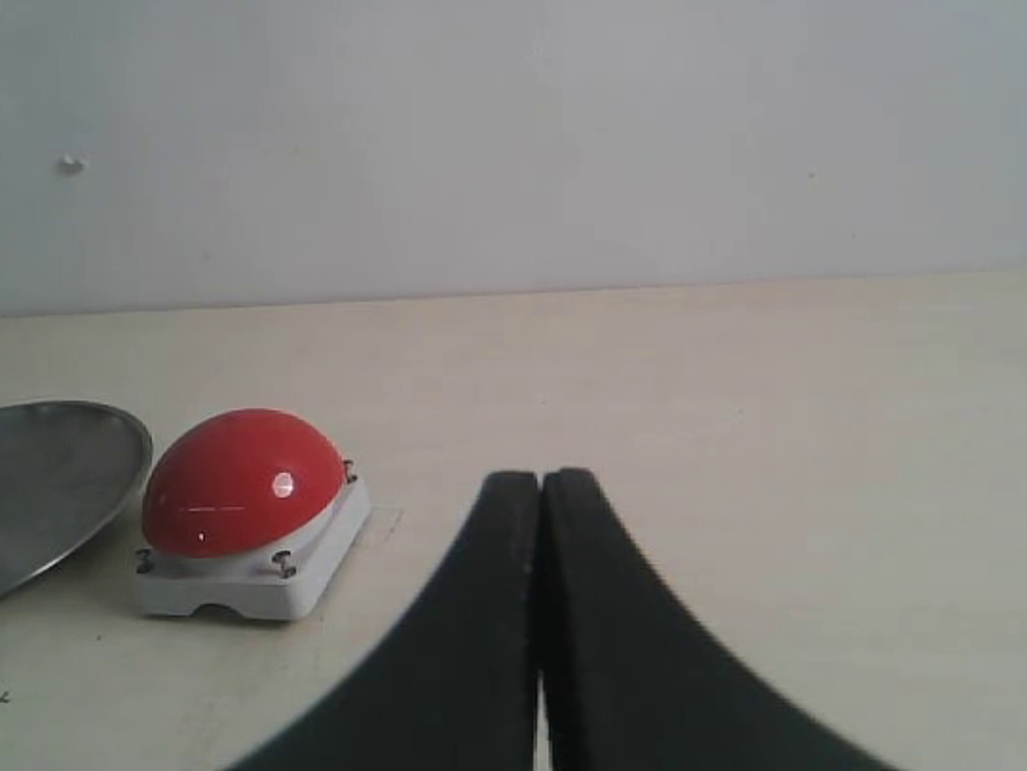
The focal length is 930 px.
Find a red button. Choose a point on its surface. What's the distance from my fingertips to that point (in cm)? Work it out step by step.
Where the fingertips would meet: pixel (542, 541), depth ≈ 12.0 cm
Red button: pixel (243, 479), depth ≈ 41.3 cm
Forward = object depth − fingertip depth = 41.3 − 12.0 = 29.3 cm
Right of the fingertips ≈ -12.7 cm
Down from the fingertips ≈ 5.5 cm
Distance = √(forward² + right² + down²) = √(29.3² + (-12.7)² + 5.5²) = 32.4 cm
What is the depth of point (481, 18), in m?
0.623
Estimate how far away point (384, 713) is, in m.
0.067
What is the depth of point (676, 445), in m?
0.507
